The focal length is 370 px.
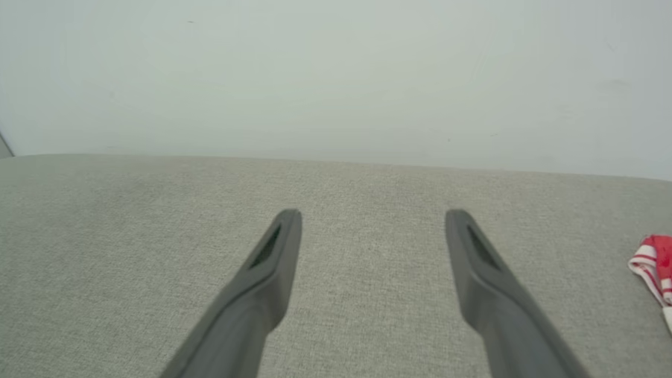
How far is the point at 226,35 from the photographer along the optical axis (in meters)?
0.590

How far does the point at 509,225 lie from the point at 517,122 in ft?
0.918

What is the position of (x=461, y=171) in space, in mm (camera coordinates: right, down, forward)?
(155, -23, 439)

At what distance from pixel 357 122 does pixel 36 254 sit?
1.447ft

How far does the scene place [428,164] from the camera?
0.617m

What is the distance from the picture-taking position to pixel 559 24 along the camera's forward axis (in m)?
0.463

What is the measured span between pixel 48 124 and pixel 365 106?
0.674m

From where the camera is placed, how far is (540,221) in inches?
13.09

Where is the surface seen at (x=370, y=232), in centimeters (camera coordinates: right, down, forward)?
(3.3, 4.0, 33.9)

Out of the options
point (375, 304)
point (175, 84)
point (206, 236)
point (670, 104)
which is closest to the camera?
point (375, 304)

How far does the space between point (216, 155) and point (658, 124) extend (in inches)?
29.19

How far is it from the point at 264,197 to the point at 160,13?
1.290 ft

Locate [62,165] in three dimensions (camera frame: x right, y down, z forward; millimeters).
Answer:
(-396, -33, 556)

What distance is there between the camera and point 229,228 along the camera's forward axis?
36.4 centimetres

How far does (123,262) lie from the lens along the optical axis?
334 mm

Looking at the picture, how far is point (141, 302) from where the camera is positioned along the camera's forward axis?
0.955 ft

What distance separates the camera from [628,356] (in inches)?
8.31

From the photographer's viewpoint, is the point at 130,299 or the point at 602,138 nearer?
the point at 130,299

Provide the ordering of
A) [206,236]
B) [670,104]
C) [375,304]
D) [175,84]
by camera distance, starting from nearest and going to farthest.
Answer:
[375,304], [206,236], [670,104], [175,84]

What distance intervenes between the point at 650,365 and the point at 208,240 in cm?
35.6

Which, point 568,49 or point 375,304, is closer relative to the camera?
point 375,304

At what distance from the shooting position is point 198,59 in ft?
2.050

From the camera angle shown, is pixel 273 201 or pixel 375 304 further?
pixel 273 201
